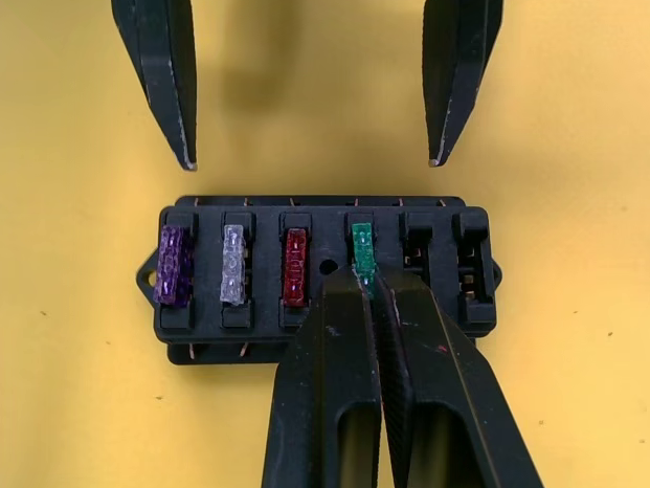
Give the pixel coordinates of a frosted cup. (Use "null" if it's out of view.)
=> null
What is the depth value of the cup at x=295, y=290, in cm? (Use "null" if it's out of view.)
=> null
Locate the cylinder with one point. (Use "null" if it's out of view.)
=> null
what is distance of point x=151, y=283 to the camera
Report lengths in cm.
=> 12.4
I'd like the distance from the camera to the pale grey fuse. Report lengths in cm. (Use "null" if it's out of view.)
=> 10.3
